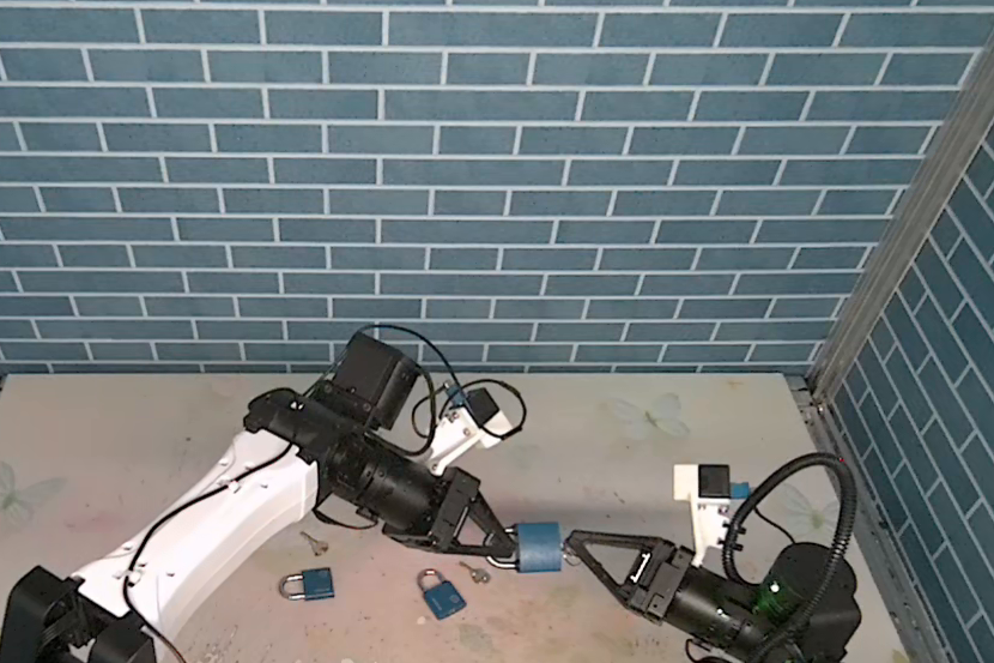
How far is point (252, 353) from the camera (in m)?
1.25
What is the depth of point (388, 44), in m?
0.91
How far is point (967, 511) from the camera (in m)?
0.99
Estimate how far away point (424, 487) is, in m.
0.73
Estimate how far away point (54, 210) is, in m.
1.06
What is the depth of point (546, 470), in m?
1.14
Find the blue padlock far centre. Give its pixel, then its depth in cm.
(444, 600), 100.1 cm
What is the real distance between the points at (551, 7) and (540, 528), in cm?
52.0
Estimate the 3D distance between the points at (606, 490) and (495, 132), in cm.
45.7
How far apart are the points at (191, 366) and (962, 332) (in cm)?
96.4
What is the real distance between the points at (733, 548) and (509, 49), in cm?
54.9
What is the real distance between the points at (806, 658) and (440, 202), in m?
0.65
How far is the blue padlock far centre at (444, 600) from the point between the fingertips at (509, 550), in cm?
23.3
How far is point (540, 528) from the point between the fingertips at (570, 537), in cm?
2.9
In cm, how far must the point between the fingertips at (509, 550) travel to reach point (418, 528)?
10.5
